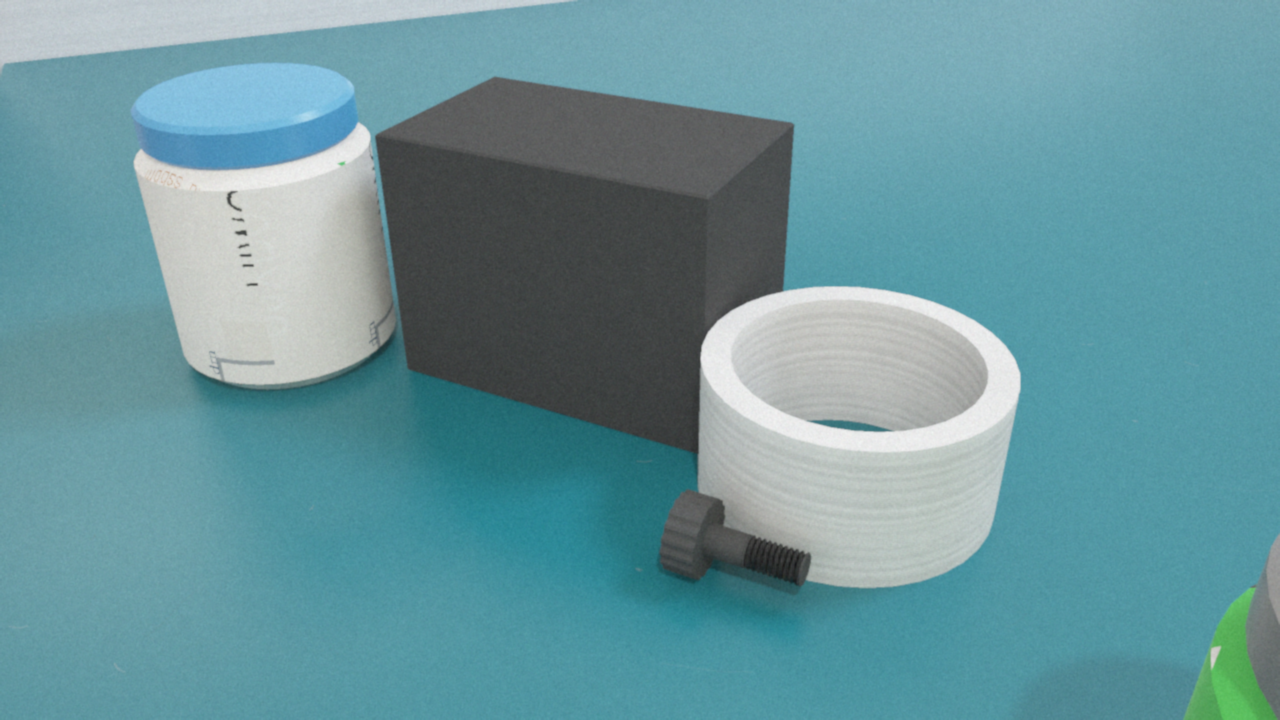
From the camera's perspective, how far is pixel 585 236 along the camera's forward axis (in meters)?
0.347

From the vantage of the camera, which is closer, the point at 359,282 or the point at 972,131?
the point at 359,282

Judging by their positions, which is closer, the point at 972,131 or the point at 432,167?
the point at 432,167

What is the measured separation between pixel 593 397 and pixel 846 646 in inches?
5.02

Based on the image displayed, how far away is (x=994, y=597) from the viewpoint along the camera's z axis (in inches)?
12.21

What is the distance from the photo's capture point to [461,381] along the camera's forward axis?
406 mm

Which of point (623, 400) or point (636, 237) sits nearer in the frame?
point (636, 237)

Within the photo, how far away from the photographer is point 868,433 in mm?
296

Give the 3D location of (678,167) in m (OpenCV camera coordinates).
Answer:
(0.012, -0.060, 0.339)

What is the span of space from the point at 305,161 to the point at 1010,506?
0.257 m

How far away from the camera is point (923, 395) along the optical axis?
36.5cm

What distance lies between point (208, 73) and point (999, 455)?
0.306m

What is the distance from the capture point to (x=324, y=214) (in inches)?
14.85

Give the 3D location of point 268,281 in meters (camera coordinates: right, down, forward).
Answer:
(-0.128, -0.027, 0.378)

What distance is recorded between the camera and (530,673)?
0.288 meters

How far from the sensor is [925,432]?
29.6 cm

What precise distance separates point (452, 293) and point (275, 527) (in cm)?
10.0
